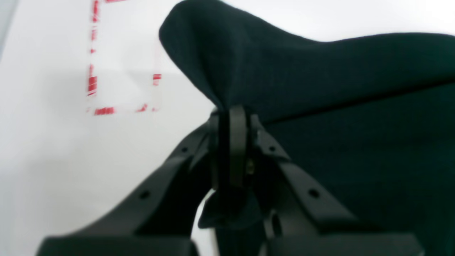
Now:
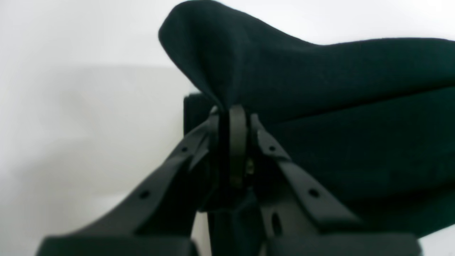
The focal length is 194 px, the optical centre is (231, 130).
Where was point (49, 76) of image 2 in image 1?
[69, 208]
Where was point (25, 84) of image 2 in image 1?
[44, 213]
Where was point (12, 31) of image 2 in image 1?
[40, 152]
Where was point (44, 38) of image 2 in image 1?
[70, 163]
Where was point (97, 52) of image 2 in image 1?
[122, 184]
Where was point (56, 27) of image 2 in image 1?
[84, 152]
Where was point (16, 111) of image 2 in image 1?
[31, 245]
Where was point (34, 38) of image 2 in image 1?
[60, 162]
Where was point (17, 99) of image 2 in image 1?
[34, 231]
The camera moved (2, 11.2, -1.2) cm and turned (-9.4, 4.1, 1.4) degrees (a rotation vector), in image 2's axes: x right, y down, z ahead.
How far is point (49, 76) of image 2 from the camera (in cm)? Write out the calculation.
Same point in image 1: (69, 208)
Lens distortion: small
Corrected for the turn = (69, 208) rotated by (9.4, -4.1, -1.4) degrees = (55, 181)
Shift in y = 181 - 76 = 105 px
Pixels from centre = 181 - 130 = 51 px
Depth = (focal length * move down - pixels from centre * move ahead) / shift = (194 * 11.2 - 51 * (-1.2)) / 105 = (2172.8 - (-61.2)) / 105 = 2234 / 105 = 21.3 cm
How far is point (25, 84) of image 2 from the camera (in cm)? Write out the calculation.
Same point in image 1: (44, 213)
Lens distortion: too large to triangulate
Depth ≈ 21.0 cm
